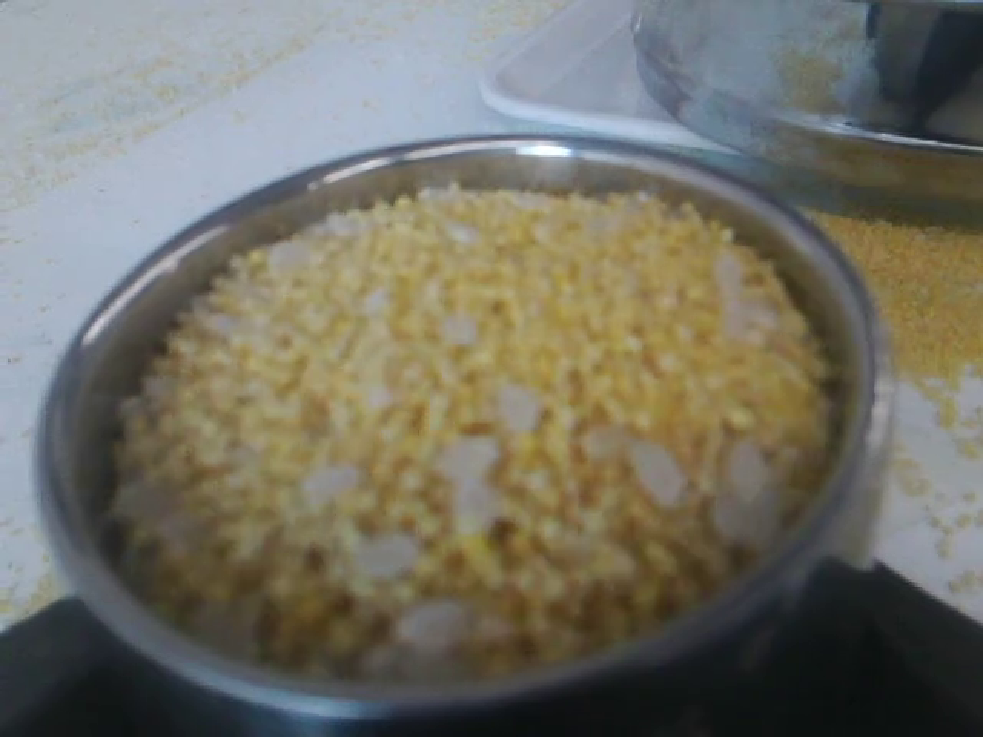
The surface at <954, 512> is zero centimetres above the table.
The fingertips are two centimetres off the table.
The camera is twelve centimetres above the table.
